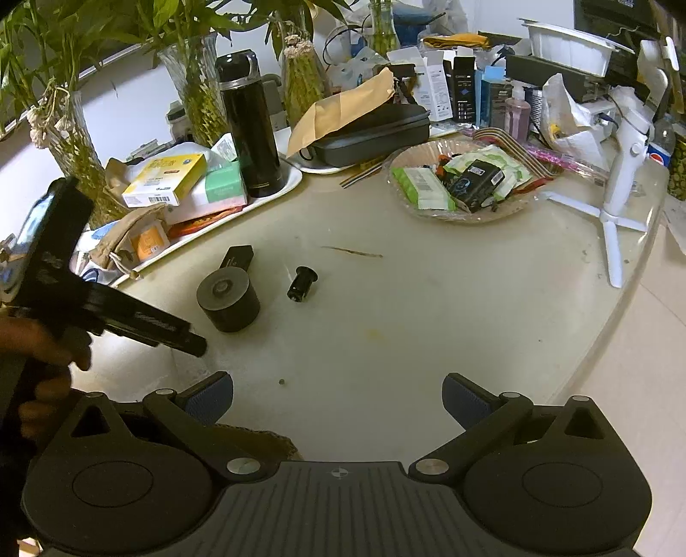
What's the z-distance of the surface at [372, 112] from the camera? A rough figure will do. 0.46 metres
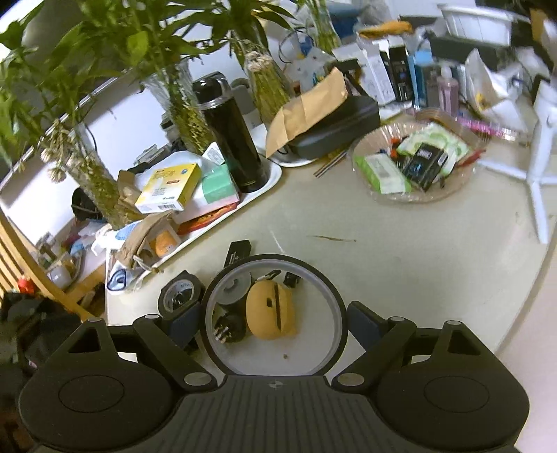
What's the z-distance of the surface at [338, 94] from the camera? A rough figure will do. 0.37 metres
